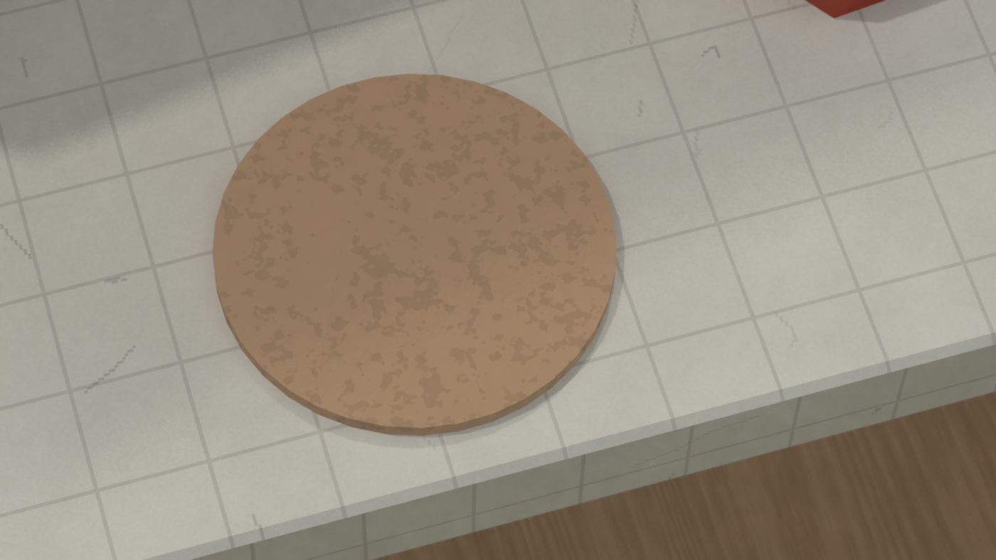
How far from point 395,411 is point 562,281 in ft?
0.16

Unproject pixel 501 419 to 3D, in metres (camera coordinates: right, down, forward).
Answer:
(0.001, 0.030, 0.722)

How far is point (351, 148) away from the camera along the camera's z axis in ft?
2.46

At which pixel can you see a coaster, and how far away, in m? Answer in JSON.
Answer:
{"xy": [414, 254], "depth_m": 0.736}

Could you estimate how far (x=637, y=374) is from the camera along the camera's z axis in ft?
2.39

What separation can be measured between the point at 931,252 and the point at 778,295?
0.120 ft

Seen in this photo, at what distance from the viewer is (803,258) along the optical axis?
74.2 centimetres

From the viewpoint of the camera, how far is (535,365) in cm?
72.4

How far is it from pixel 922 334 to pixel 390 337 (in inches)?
4.64

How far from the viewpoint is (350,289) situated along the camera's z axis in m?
0.73

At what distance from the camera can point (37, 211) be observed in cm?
74.5

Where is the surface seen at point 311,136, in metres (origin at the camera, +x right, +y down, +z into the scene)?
(-0.042, -0.033, 0.750)

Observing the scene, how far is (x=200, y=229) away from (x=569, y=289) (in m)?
0.08

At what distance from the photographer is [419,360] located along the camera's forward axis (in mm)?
724

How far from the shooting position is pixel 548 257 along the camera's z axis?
73.6 cm
